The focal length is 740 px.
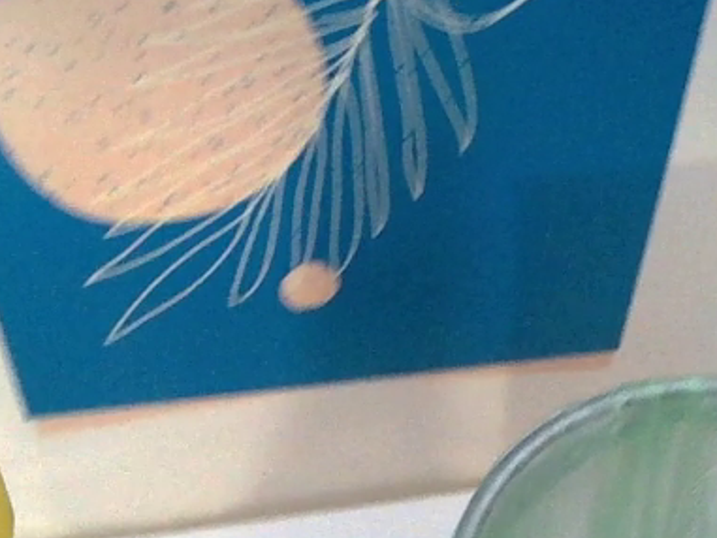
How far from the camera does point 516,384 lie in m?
0.553

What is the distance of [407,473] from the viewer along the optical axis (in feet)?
1.940

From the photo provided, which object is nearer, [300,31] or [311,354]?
[300,31]

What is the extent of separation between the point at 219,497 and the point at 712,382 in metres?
0.381

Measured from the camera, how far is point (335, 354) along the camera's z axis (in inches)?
19.89

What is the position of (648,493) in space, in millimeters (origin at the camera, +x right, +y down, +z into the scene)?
(129, 100, 334)

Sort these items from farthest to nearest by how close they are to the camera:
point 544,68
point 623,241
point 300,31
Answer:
1. point 623,241
2. point 544,68
3. point 300,31

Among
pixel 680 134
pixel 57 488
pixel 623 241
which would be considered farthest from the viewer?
pixel 57 488

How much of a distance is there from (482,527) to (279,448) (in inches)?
12.11

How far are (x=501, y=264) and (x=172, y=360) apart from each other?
222 mm

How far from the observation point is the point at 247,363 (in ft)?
1.632

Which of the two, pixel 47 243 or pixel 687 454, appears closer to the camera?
pixel 687 454

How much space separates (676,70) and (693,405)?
8.11 inches

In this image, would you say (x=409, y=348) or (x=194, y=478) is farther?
(x=194, y=478)

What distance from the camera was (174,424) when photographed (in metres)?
0.519

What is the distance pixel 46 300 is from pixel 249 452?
7.43 inches

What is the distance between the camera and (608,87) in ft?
1.376

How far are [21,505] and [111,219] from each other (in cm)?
25.3

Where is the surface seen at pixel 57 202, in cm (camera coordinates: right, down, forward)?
(-16.5, -3.7, 40.5)

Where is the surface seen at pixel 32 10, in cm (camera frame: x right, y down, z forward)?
(-15.5, -12.3, 34.4)

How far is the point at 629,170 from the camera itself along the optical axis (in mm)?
456

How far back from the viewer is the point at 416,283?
481 mm

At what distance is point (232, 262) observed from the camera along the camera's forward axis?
0.448 meters
